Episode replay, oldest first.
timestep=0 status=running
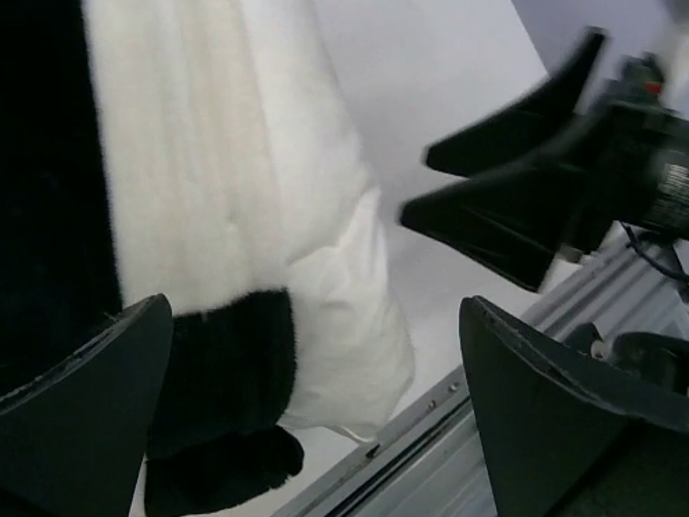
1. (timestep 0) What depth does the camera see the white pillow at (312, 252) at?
Its depth is about 21.2 centimetres.
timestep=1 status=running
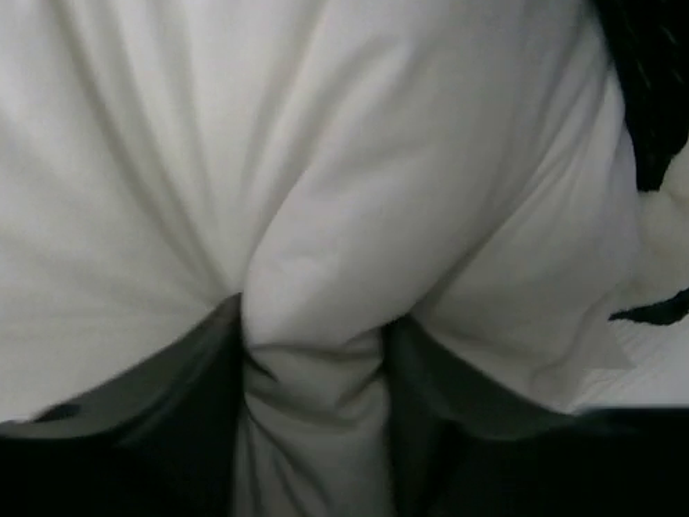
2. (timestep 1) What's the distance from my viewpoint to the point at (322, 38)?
Somewhere near 10.7 centimetres.
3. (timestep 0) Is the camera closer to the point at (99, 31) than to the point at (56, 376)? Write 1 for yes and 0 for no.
0
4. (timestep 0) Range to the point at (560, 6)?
I'd estimate 68.9 centimetres.
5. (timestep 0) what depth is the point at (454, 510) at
47.7 centimetres or so.
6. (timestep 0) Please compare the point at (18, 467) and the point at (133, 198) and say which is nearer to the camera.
The point at (18, 467) is closest.
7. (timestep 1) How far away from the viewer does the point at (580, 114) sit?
I'd estimate 12.9 centimetres.
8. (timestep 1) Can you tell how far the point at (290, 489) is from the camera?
Depth: 11.8 centimetres.
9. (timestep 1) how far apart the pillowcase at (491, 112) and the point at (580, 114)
Around 2.8 centimetres, point to point.
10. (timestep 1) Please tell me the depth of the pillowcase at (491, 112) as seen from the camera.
11.6 centimetres from the camera.
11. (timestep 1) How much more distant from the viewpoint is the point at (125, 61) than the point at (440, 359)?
About 2.4 centimetres further away.
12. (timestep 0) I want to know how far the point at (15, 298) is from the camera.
Depth: 15.9 centimetres.
